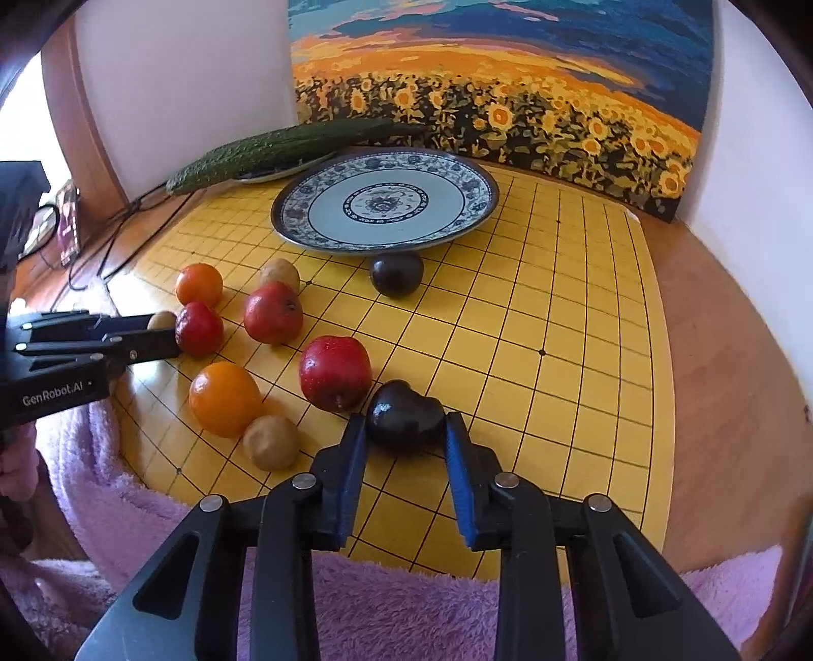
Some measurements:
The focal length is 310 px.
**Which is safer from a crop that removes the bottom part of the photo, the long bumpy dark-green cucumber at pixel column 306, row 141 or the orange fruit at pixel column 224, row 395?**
the long bumpy dark-green cucumber

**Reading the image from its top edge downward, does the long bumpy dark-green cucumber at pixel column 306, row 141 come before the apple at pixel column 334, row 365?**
yes

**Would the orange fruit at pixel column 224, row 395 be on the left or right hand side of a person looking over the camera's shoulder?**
left

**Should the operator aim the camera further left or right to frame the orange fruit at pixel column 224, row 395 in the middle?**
left

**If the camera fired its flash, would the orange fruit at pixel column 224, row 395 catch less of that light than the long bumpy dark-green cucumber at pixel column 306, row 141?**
no

